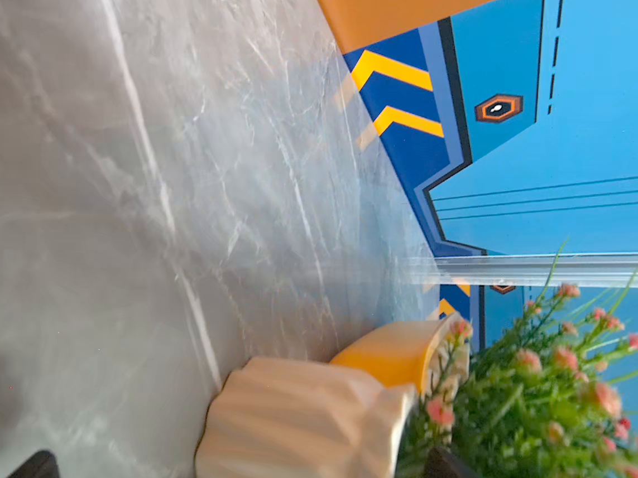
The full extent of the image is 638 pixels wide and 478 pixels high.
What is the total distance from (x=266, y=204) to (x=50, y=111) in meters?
0.13

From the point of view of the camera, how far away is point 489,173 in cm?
58.8

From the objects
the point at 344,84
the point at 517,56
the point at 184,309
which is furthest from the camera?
the point at 517,56

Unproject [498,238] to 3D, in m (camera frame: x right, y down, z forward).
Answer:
(0.318, 0.001, 0.777)

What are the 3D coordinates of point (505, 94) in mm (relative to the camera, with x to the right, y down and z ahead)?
(188, -142, 452)

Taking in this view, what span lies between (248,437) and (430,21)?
362 mm

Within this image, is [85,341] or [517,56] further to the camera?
[517,56]

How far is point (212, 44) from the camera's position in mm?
180

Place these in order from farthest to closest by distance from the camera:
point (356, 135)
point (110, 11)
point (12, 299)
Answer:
point (356, 135), point (110, 11), point (12, 299)

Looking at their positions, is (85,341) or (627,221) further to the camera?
(627,221)

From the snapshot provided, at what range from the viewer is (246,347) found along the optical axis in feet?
0.64

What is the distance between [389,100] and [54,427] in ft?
1.45

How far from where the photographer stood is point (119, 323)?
0.402 feet

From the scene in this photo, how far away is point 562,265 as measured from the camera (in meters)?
0.81

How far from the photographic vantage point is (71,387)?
4.12 inches

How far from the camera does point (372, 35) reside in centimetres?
38.4

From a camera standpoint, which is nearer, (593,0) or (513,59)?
(593,0)

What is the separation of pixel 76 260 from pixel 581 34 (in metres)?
0.44

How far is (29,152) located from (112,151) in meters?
0.03

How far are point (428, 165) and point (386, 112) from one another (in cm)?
12.7

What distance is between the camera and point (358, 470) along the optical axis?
136 millimetres

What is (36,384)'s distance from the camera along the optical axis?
0.10 metres

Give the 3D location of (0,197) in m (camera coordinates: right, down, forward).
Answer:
(-0.088, -0.011, 0.089)
